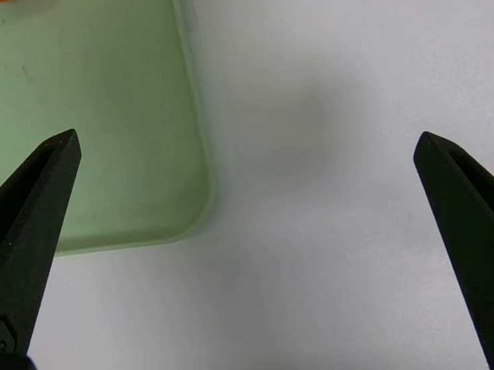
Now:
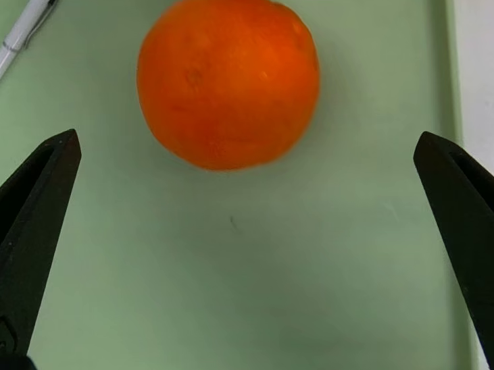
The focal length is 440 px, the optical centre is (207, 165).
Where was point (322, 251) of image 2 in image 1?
[92, 82]
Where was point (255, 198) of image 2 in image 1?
[38, 44]
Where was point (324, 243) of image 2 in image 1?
[93, 75]
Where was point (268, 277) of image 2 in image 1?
[56, 114]
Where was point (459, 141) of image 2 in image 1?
out of view
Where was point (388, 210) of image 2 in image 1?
[137, 36]
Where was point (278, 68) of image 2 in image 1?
out of view
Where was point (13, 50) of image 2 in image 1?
out of view
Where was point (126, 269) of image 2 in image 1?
out of view
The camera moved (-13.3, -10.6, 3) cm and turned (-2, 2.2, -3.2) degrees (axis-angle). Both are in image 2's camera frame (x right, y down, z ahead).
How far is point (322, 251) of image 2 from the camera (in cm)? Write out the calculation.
Same point in image 1: (92, 82)
Lens distortion: small
Without the rotation = (92, 82) rotated by (2, -2.2, 3.2) degrees = (78, 58)
Shift in x = 78 - 322 = -244 px
Pixels from centre = 78 - 207 = -129 px
Depth = (focal length × move right - pixels from centre × move ahead) / shift = (440 × (-13.3) - (-129) × 3) / (-244) = (-5852 - (-387)) / (-244) = -5465 / (-244) = 22.4 cm
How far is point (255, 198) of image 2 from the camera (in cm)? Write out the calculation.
Same point in image 1: (38, 44)
Lens distortion: small
Without the rotation = (38, 44) rotated by (2, -2.2, 3.2) degrees = (24, 15)
Shift in x = 24 - 255 = -231 px
Pixels from centre = 24 - 207 = -183 px
Depth = (focal length × move right - pixels from centre × move ahead) / shift = (440 × (-13.3) - (-183) × 3) / (-231) = (-5852 - (-549)) / (-231) = -5303 / (-231) = 23.0 cm
